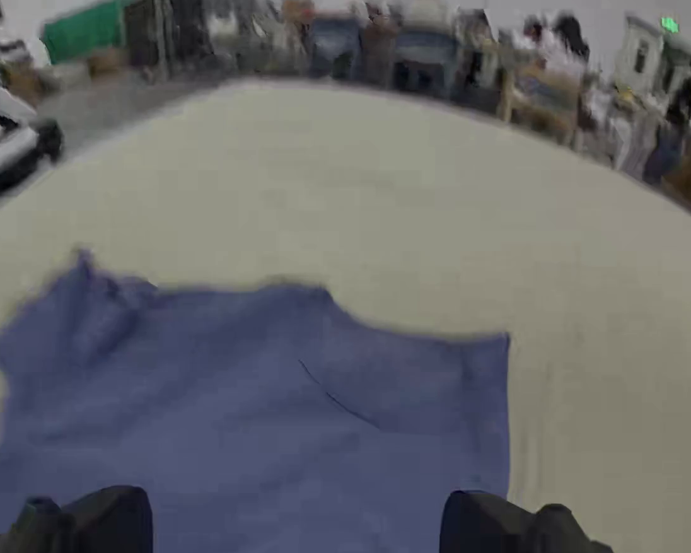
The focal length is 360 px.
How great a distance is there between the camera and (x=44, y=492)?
149 millimetres

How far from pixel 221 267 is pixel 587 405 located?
362 mm

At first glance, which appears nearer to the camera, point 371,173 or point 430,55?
point 371,173

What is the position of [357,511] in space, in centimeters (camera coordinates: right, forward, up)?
(1.1, 18.2, -13.8)

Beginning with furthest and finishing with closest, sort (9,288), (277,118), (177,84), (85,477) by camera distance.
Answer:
(177,84) → (277,118) → (9,288) → (85,477)

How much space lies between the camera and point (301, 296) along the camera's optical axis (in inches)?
12.25

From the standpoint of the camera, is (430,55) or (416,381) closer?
(416,381)

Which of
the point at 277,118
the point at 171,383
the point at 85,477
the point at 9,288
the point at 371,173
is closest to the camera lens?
the point at 85,477

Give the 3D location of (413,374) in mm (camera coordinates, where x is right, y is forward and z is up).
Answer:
(53, 265, -73)

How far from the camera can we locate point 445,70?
259.7 centimetres

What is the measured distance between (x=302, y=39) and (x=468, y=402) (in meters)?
3.67

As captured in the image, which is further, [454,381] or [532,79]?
[532,79]

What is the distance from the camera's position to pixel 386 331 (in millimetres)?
294

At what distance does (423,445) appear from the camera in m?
0.22

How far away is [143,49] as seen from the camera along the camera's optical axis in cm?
371.3

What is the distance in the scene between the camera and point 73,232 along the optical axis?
358mm

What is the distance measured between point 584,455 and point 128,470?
1.114 feet

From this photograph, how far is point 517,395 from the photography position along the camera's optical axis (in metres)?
0.26

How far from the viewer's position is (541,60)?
2.06 m

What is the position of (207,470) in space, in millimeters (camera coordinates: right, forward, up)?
(-84, 186, -118)

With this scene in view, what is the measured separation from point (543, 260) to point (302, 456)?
37.6 centimetres

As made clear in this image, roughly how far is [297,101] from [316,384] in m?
0.77

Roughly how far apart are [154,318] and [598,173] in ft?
3.50
